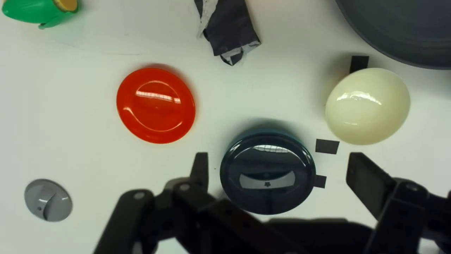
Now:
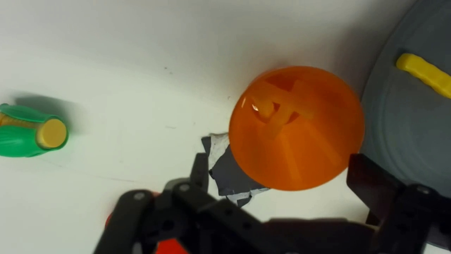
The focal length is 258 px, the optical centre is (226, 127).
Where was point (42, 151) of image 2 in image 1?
[60, 13]
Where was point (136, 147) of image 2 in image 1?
[138, 18]
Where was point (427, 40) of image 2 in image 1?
out of view
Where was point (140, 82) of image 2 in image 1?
out of view
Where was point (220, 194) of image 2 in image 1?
[215, 53]
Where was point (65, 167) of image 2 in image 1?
[80, 48]
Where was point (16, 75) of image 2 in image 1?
out of view
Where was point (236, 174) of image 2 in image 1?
[228, 30]
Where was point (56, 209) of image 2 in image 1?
[75, 95]
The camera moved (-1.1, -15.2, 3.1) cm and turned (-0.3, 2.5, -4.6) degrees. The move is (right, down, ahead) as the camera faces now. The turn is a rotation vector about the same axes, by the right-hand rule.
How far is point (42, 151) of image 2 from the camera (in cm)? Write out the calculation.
Same point in image 1: (60, 13)
Lens distortion: small
Corrected for the turn = (60, 13) rotated by (0.3, -2.5, 4.6) degrees = (53, -6)
Shift in y = -6 - 151 = -157 px
Pixels from centre = -6 - 127 = -133 px
Depth = (focal length × move down - pixels from centre × move ahead) / shift = (258 × (-15.2) - (-133) × 3.1) / (-157) = (-3921.6 - (-412.3)) / (-157) = -3509.3 / (-157) = 22.4 cm
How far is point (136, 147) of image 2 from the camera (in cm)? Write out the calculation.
Same point in image 1: (138, 18)
Lens distortion: small
Corrected for the turn = (138, 18) rotated by (0.3, -2.5, 4.6) degrees = (134, 7)
Shift in y = 7 - 147 = -140 px
Pixels from centre = 7 - 127 = -120 px
Depth = (focal length × move down - pixels from centre × move ahead) / shift = (258 × (-15.2) - (-120) × 3.1) / (-140) = (-3921.6 - (-372)) / (-140) = -3549.6 / (-140) = 25.4 cm
